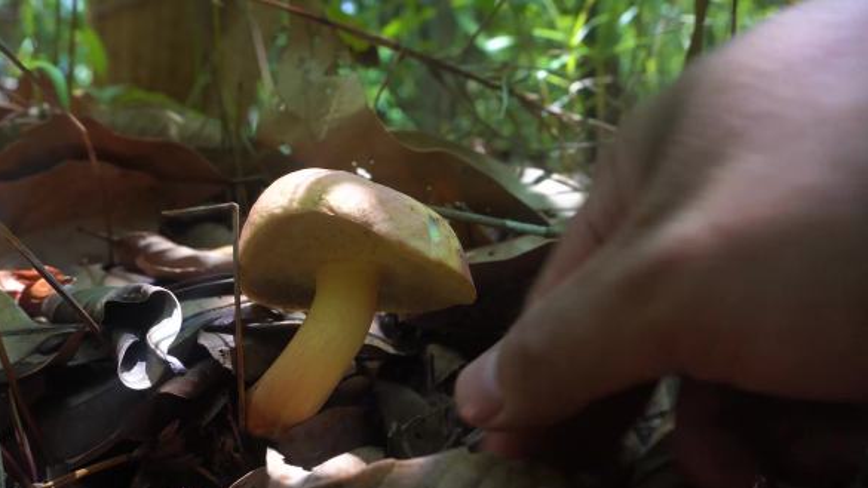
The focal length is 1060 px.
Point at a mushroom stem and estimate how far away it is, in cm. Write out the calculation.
Pixel: (316, 349)
Edges: (263, 435), (370, 263)
Span in the image = √((370 - 263)² + (435 - 263)²) = 203 px
True span ≈ 5.4 cm
Depth = focal length × true span / span in the image = 1060 × 5.4 / 203 = 28.2 cm
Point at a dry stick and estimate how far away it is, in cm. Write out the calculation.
Pixel: (238, 300)
Edges: (214, 205), (244, 427)
Span in the image = √((244 - 214)² + (427 - 205)²) = 224 px
True span ≈ 5.8 cm
Depth = focal length × true span / span in the image = 1060 × 5.8 / 224 = 27.4 cm
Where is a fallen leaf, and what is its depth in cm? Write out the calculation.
Pixel: (380, 150)
Edges: (270, 111), (543, 218)
Span in the image = √((543 - 270)² + (218 - 111)²) = 293 px
True span ≈ 10.4 cm
Depth = focal length × true span / span in the image = 1060 × 10.4 / 293 = 37.6 cm
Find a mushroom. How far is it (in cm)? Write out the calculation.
Pixel: (337, 279)
Edges: (248, 427), (393, 190)
Span in the image = √((393 - 248)² + (427 - 190)²) = 278 px
True span ≈ 7.4 cm
Depth = focal length × true span / span in the image = 1060 × 7.4 / 278 = 28.2 cm
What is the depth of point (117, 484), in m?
0.272
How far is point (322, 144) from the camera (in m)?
0.391
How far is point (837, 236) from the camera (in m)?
0.194
